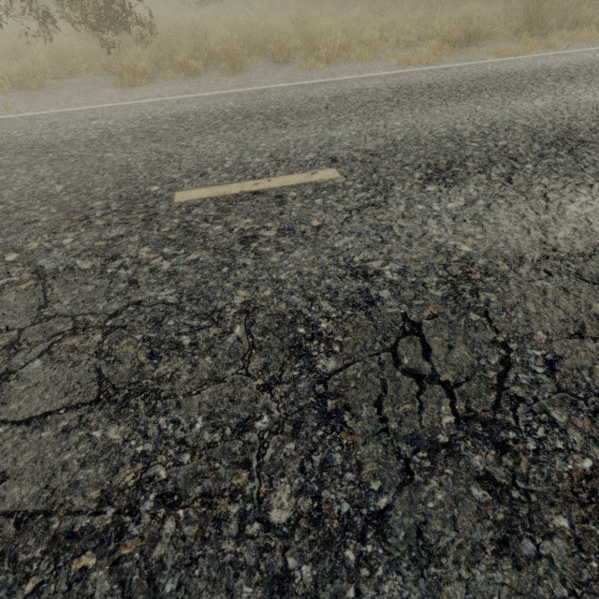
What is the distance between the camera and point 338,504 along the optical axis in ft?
3.88

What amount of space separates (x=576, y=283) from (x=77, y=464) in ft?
9.33

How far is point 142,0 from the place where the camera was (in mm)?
6852

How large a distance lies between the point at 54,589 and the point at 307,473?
966 millimetres

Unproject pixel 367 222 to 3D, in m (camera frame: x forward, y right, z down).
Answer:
(2.31, 0.52, -0.59)

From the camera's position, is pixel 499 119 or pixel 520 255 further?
pixel 499 119

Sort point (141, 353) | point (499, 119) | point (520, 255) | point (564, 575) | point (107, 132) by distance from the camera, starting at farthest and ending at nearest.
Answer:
point (107, 132), point (499, 119), point (520, 255), point (141, 353), point (564, 575)

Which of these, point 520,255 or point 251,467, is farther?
point 520,255

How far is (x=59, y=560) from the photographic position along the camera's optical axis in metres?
1.11

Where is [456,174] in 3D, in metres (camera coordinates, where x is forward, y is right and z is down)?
(2.71, 1.42, -1.13)

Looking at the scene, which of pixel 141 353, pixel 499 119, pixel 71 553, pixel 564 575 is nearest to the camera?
pixel 564 575

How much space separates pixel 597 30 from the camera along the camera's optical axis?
299 inches

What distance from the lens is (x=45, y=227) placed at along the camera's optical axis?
2.43 metres

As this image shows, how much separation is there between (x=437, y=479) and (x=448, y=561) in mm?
253

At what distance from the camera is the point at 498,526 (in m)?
1.12

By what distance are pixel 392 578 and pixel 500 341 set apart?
1.21 m

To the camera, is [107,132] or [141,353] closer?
[141,353]

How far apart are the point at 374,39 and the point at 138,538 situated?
919cm

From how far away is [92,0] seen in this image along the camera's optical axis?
639cm

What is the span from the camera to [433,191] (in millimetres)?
2549

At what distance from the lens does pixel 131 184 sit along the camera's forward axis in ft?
9.36

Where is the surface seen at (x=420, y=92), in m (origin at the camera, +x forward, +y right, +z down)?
(4.42, 1.79, -3.06)

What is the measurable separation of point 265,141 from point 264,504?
3419 mm
